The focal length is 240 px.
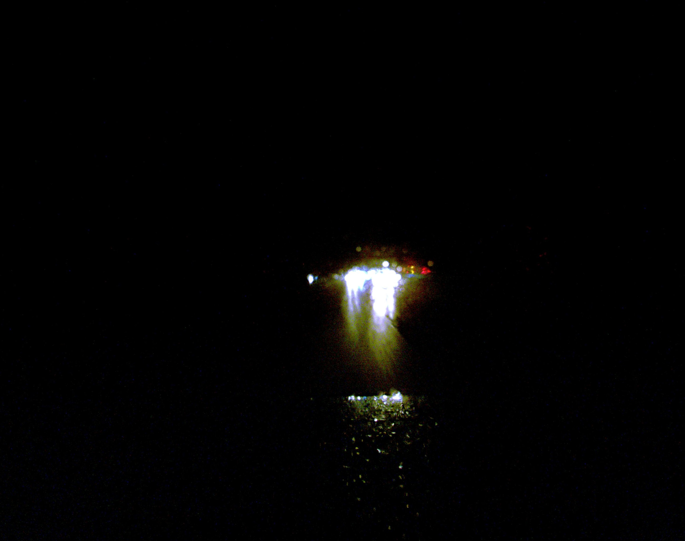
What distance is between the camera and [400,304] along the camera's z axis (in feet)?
38.4

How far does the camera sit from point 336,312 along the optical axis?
9724 millimetres

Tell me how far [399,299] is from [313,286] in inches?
597

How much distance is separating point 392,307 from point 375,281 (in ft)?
50.0

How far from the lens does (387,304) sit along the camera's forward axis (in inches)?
460

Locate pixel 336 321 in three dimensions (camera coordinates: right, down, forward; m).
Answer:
(-0.25, 1.62, 8.12)

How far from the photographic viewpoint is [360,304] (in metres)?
12.0

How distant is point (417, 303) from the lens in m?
11.9

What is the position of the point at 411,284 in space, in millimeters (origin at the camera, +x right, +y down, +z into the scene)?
(7727, 1252, 27335)

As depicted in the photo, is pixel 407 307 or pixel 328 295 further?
pixel 328 295

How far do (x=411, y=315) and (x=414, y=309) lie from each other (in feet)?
4.32

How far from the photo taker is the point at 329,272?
171 feet

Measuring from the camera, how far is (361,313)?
9.41m

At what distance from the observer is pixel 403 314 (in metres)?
8.99

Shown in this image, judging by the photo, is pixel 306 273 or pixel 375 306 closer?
pixel 375 306

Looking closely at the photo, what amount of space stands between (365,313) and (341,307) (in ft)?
7.20

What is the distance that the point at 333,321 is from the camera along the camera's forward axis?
8.12 metres

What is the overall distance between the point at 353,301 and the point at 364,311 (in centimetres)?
369

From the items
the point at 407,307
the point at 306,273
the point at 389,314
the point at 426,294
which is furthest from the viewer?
the point at 306,273

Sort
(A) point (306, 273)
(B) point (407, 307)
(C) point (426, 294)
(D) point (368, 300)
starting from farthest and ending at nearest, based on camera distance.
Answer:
(A) point (306, 273) > (C) point (426, 294) > (D) point (368, 300) > (B) point (407, 307)

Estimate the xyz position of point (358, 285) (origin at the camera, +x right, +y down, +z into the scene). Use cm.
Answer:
(162, 140, 2730)

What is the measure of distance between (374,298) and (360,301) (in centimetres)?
163
